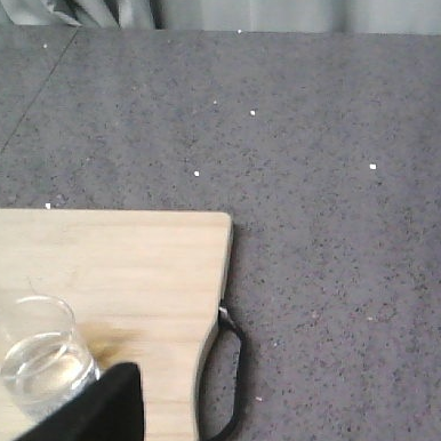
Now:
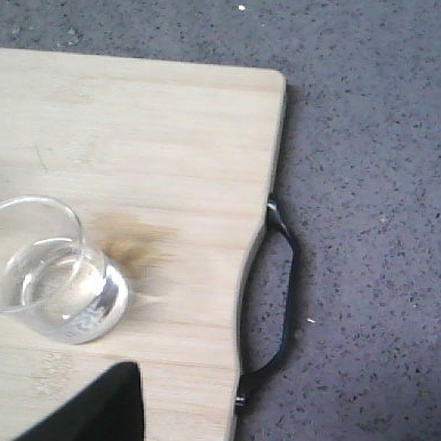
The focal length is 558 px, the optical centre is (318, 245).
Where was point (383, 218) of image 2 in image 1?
[314, 314]
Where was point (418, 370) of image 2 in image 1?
[349, 429]
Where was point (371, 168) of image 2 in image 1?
[303, 279]
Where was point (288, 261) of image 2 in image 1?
[237, 352]
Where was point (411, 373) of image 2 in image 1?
[344, 431]
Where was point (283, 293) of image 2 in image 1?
[234, 377]
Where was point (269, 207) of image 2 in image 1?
[220, 310]
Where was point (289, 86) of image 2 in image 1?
[235, 224]
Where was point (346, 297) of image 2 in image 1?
[287, 377]
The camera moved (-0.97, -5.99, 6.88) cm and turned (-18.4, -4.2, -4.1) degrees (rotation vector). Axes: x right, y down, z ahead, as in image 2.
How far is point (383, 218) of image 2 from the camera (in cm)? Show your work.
Same point in image 1: (314, 314)
Lens distortion: small
With the camera's turn undone = (314, 314) rotated by (18.4, 4.2, 4.1) degrees = (357, 134)
Shift in y = 134 - 218 = -84 px
Pixels from centre = 134 - 245 = -111 px
Depth = (focal length · move down - pixels from centre · move ahead) / shift = (558 · (-5.99) - (-111) · 6.88) / (-84) = (-3342.42 - (-763.68)) / (-84) = -2578.74 / (-84) = 30.7 cm
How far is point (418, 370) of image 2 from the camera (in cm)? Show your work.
Same point in image 1: (349, 429)
Lens distortion: small
With the camera's turn undone = (349, 429) rotated by (18.4, 4.2, 4.1) degrees = (382, 247)
Shift in y = 247 - 370 = -123 px
Pixels from centre = 247 - 245 = 2 px
Depth = (focal length · move down - pixels from centre · move ahead) / shift = (558 · (-5.99) - 2 · 6.88) / (-123) = (-3342.42 - 13.76) / (-123) = -3356.18 / (-123) = 27.3 cm
